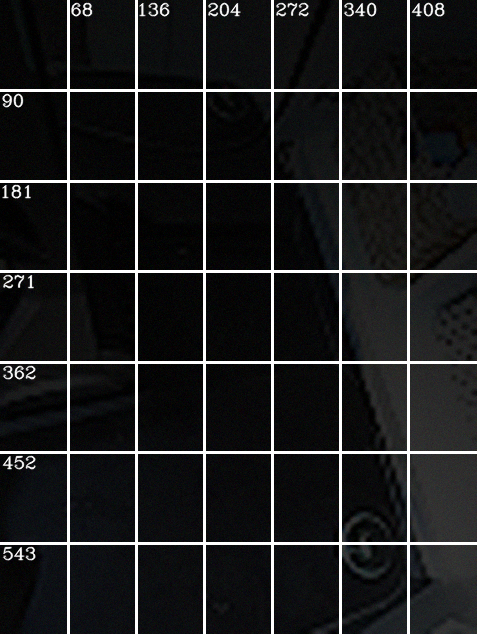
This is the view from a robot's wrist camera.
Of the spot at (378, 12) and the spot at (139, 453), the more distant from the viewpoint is the spot at (378, 12).
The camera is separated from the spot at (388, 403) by 28.3 inches.
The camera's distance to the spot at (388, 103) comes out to 27.9 inches.
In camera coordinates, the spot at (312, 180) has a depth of 32.1 inches.
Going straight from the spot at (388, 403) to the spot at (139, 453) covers 18.4 inches.
